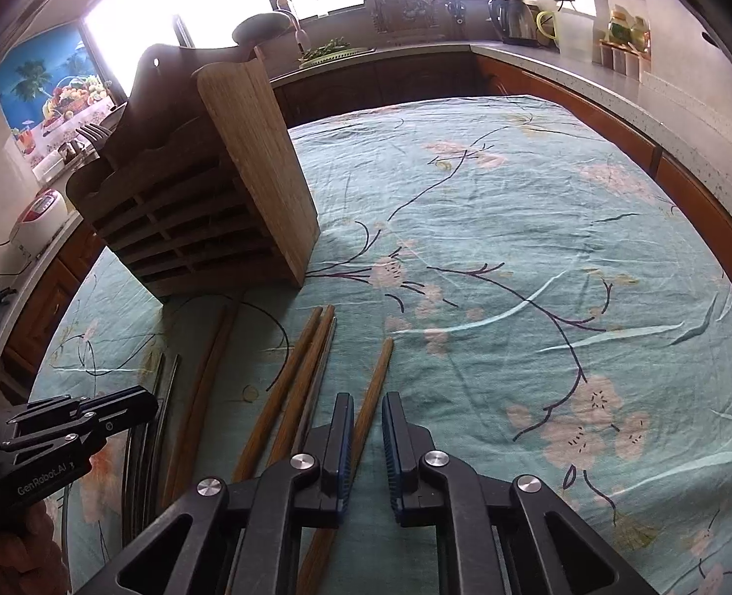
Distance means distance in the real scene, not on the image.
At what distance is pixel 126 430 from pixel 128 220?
140 mm

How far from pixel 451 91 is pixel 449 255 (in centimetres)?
110.2

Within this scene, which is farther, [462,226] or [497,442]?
[462,226]

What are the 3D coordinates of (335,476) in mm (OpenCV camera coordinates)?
(-8, 46, 69)

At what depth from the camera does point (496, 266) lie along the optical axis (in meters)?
0.16

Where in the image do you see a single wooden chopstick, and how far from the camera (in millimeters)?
[377,380], 131 millimeters

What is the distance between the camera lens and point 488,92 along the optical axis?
0.79 meters

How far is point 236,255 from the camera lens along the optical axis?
17.1 centimetres

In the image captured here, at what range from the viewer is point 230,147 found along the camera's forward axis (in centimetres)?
11.6

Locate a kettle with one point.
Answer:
(512,14)

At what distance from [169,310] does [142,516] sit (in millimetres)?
157

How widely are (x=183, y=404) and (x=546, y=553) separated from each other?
0.601 ft

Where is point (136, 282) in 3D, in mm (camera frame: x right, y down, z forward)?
(-244, -22, 259)

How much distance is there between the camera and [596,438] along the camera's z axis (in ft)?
0.29

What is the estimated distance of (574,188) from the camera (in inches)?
7.42

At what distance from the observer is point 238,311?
0.18 metres

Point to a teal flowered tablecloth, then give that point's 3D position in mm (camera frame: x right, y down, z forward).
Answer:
[506, 207], at (96, -64, 188)

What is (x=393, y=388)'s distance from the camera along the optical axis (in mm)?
128

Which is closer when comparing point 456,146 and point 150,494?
point 150,494

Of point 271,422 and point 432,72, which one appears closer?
point 271,422
